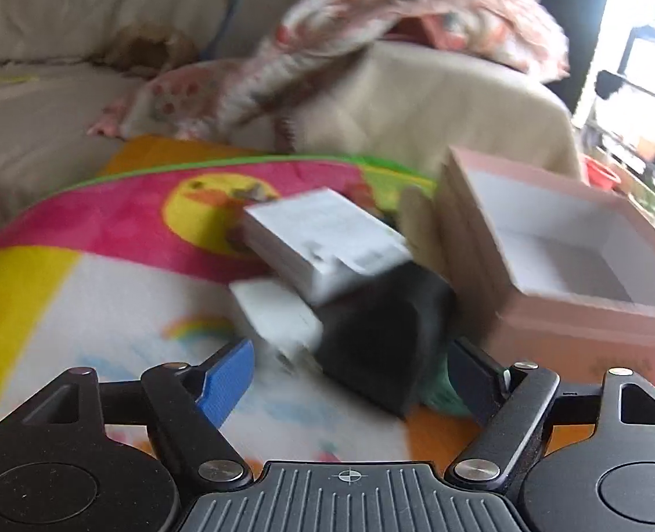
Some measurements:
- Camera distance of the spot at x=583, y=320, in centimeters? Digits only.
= 19.5
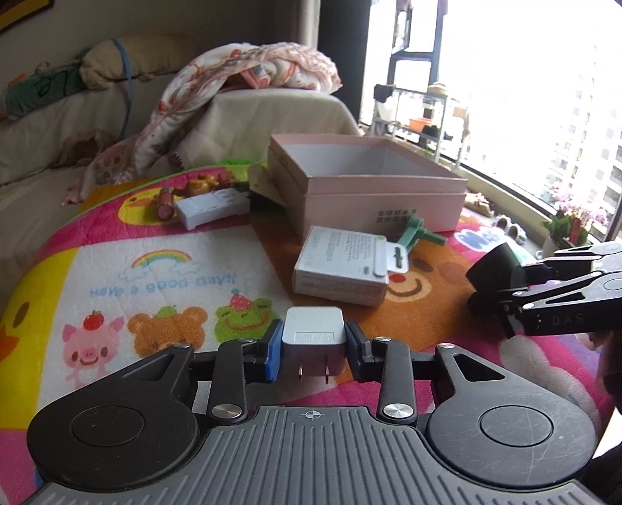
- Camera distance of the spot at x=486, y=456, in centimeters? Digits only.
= 4.1
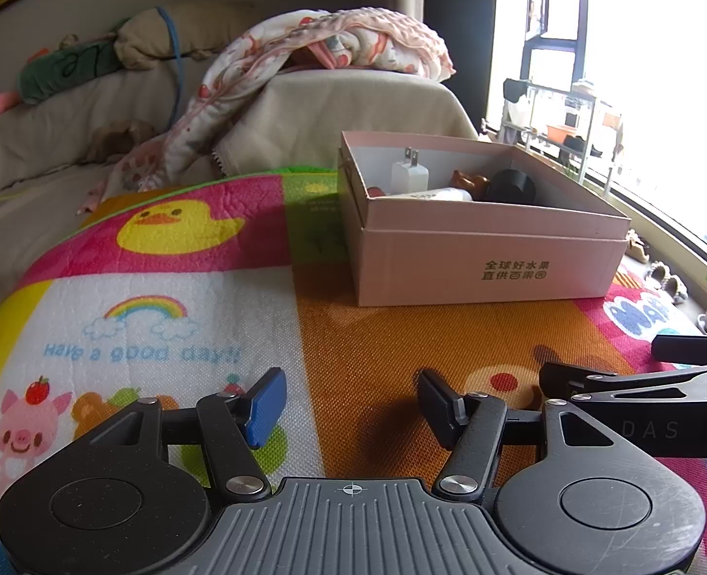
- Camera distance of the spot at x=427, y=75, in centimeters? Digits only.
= 53.0
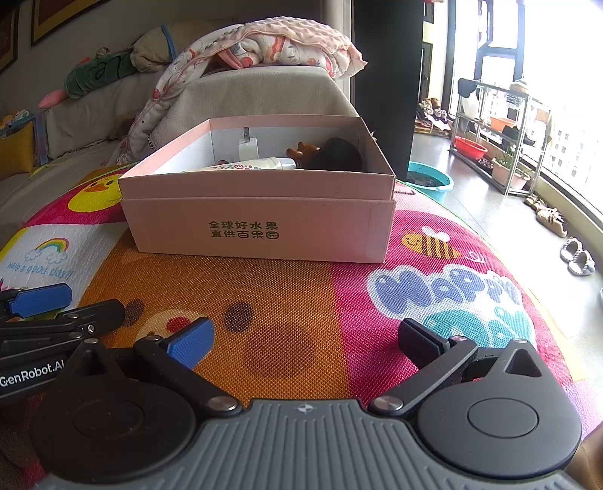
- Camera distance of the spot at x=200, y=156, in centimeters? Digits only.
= 30.6
